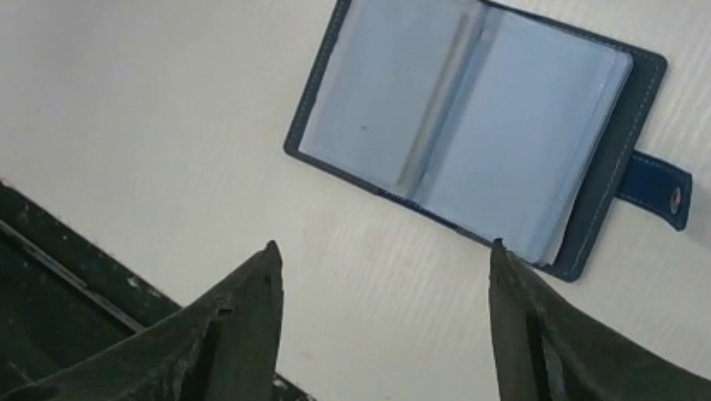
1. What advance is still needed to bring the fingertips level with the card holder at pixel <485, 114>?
13.4cm
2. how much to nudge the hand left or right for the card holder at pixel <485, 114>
4.0cm to the right
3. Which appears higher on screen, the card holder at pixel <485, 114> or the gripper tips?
the card holder at pixel <485, 114>
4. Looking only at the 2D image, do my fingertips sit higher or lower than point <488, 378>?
higher
